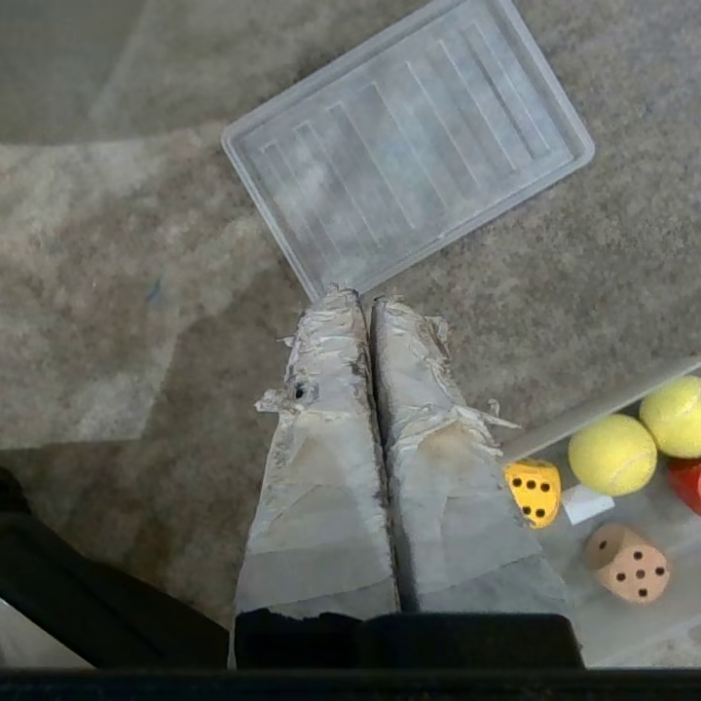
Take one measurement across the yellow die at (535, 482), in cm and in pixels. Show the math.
Actual span ~ 5.3 cm
Opposite edges: (525, 460), (553, 520)
Span in the image = sqrt((553 - 525)**2 + (520 - 460)**2) = 66 px
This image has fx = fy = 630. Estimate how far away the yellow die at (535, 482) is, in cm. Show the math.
Distance from the camera = focal length * actual span / span in the image = 630 * 5.3 / 66 = 50.6 cm
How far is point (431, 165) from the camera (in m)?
0.56
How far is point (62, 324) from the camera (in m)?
0.58
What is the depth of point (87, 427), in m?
0.59
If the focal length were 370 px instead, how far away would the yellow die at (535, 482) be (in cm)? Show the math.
Distance from the camera = focal length * actual span / span in the image = 370 * 5.3 / 66 = 29.7 cm
